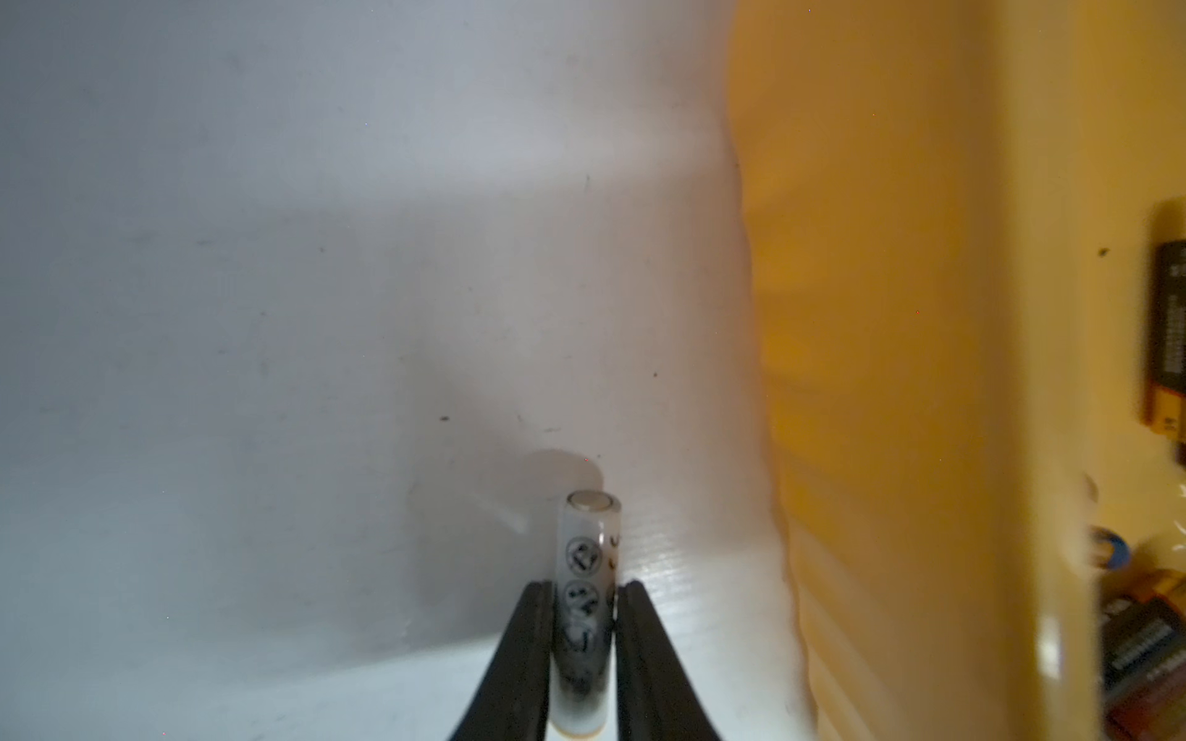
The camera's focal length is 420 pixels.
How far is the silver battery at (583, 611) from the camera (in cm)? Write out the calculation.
Actual size ≈ 1.3 cm
Edges: (554, 610), (614, 613)
Apparent size = √((614 - 554)² + (613 - 610)²) = 60 px
Depth = focal length × actual size / apparent size = 420 × 1.3 / 60 = 9.1 cm
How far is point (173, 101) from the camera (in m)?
0.077
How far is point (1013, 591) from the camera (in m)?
0.039
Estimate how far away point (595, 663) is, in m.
0.087
